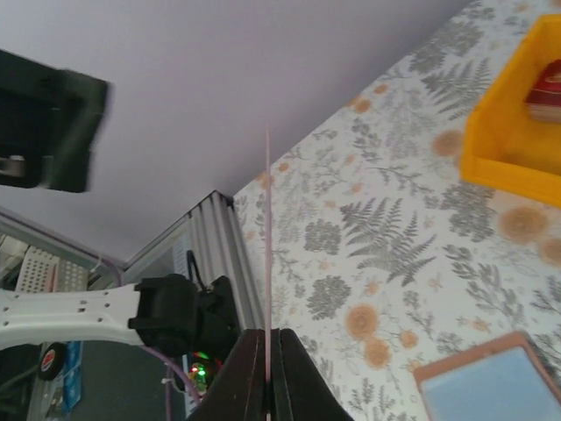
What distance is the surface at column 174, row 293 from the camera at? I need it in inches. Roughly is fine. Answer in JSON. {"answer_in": 18}
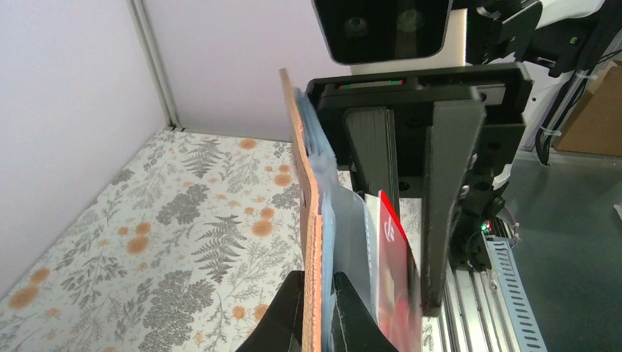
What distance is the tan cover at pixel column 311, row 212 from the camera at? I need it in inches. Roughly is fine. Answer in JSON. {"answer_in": 3}
